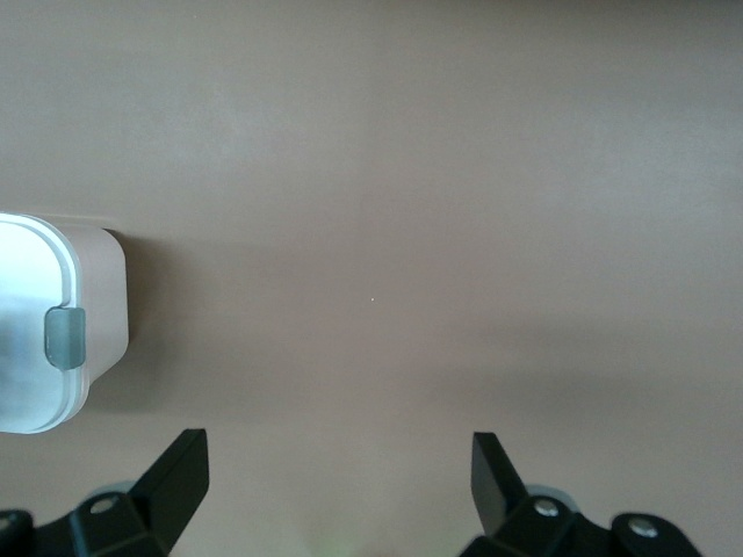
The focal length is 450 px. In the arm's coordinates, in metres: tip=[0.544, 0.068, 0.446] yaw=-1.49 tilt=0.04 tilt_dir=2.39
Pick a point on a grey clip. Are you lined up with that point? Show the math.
Grey clip: pixel (66, 337)
Going straight down, the gripper lands at: (372, 277)
Gap right in the picture ≈ -0.314 m
Gap up in the picture ≈ -0.038 m
Picture right, in the arm's axes = (cos(yaw), sin(yaw)) = (cos(-1.49), sin(-1.49)) = (0.081, -0.997)
Picture up, in the arm's axes = (-sin(yaw), cos(yaw)) = (0.997, 0.081)
Move = gap right × picture right + gap up × picture up = -0.314 × (0.081, -0.997) + (-0.038) × (0.997, 0.081) = (-0.063, 0.310) m
Goal = tip + move = (0.544, 0.068) + (-0.063, 0.310) = (0.481, 0.378) m
Length of the move = √((-0.063)² + 0.310²) = 0.316 m
Lined up (within 0.02 m)? 0.316 ≥ 0.02, so no
